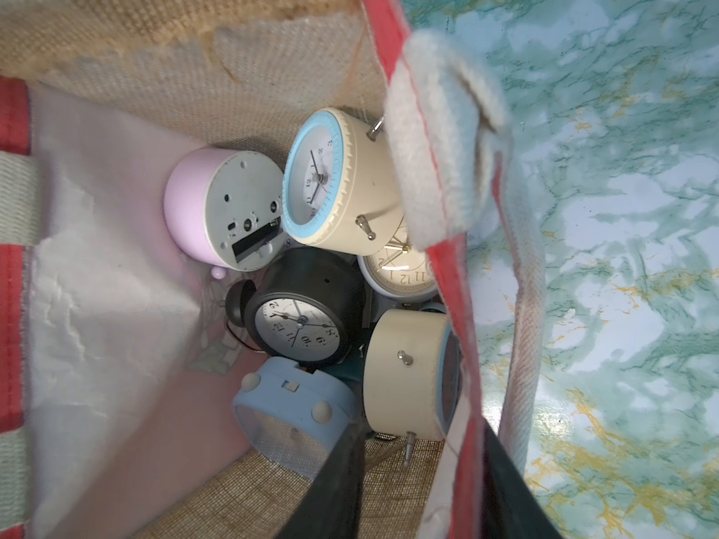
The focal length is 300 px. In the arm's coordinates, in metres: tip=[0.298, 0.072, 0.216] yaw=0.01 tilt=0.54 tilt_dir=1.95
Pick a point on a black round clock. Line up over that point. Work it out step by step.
Black round clock: pixel (302, 313)
Where the gripper would land: (447, 328)
Offset right in the picture ≈ -0.101 m
Offset up in the picture ≈ 0.022 m
Picture right, in the arm's axes = (cos(yaw), sin(yaw)) = (cos(0.01), sin(0.01)) = (1.000, 0.010)
Picture up, in the arm's axes = (-sin(yaw), cos(yaw)) = (-0.010, 1.000)
Move = offset right * picture right + offset up * picture up = -0.101 * (1.000, 0.010) + 0.022 * (-0.010, 1.000) = (-0.101, 0.021) m
Target = tip + move = (0.298, 0.072) + (-0.101, 0.021) = (0.197, 0.093) m
Distance to move = sqrt((-0.101)^2 + 0.021^2) = 0.103 m
Already lined up (within 0.02 m)? 0.103 >= 0.02, so no
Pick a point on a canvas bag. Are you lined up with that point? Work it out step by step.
Canvas bag: pixel (182, 64)
Where the gripper would land: (447, 328)
Offset right in the picture ≈ -0.096 m
Offset up in the picture ≈ 0.128 m
Picture right, in the arm's axes = (cos(yaw), sin(yaw)) = (cos(0.01), sin(0.01)) = (1.000, 0.010)
Picture up, in the arm's axes = (-sin(yaw), cos(yaw)) = (-0.010, 1.000)
Move = offset right * picture right + offset up * picture up = -0.096 * (1.000, 0.010) + 0.128 * (-0.010, 1.000) = (-0.097, 0.127) m
Target = tip + move = (0.298, 0.072) + (-0.097, 0.127) = (0.201, 0.199) m
Distance to move = sqrt((-0.097)^2 + 0.127^2) = 0.160 m
Lined up (within 0.02 m)? 0.160 >= 0.02, so no
